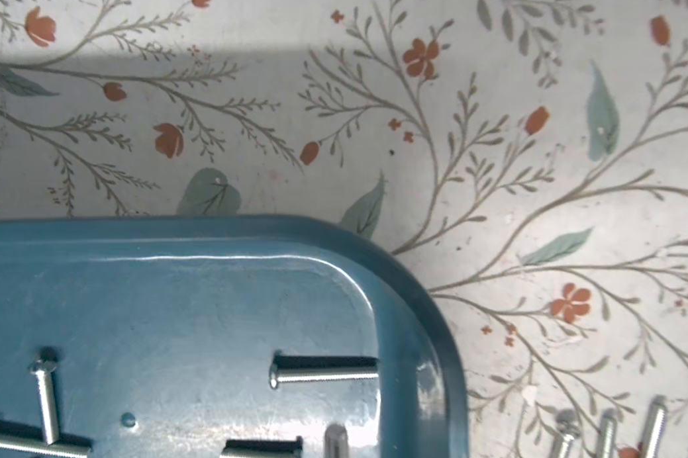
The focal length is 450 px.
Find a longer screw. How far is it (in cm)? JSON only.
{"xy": [42, 368], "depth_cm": 17.7}
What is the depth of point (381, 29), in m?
0.16
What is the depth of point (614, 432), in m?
0.19
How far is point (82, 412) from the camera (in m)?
0.19
